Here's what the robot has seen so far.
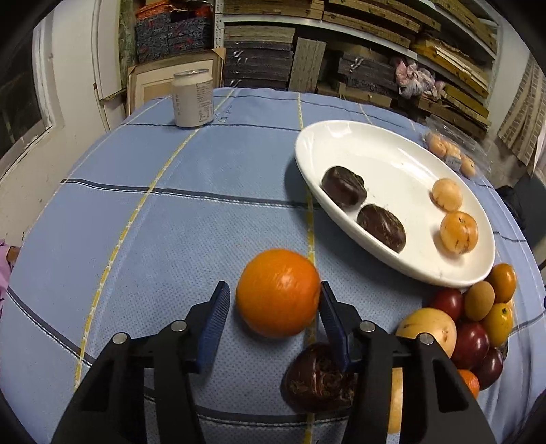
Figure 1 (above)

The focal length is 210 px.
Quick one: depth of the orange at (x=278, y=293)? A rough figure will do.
approx. 9 centimetres
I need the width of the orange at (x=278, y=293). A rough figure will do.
approx. 4 centimetres
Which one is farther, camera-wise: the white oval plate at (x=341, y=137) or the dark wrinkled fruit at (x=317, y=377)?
the white oval plate
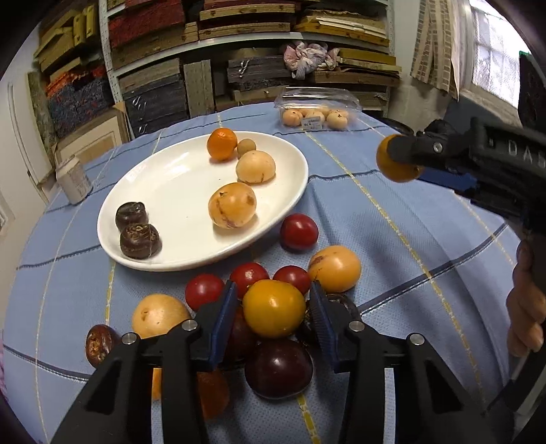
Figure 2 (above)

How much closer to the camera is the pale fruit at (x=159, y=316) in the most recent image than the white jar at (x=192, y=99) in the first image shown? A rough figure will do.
13 centimetres
